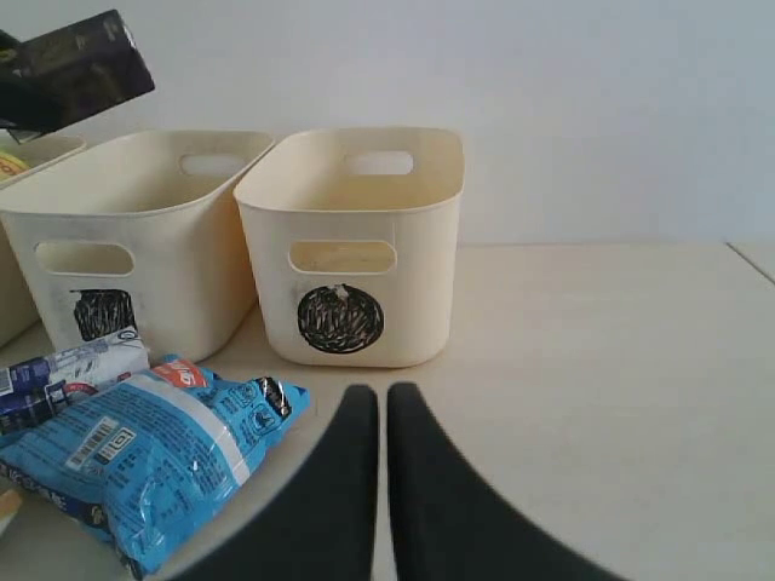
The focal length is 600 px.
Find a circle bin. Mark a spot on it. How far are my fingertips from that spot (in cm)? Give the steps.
Where the fingertips would meet: at (383, 423), depth ~ 12.0 cm
Circle bin: at (380, 297), depth ~ 44.7 cm
Ahead = object depth - fingertip depth = 44.7 - 12.0 = 32.7 cm
Right of the fingertips ~ -0.3 cm
Down from the fingertips ~ -0.8 cm
Straight-line distance = sqrt(ahead**2 + right**2 + down**2) = sqrt(32.7**2 + (-0.3)**2 + (-0.8)**2) = 32.7 cm
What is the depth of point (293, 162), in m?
0.594
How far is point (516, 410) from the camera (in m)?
0.439
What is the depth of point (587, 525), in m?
0.348
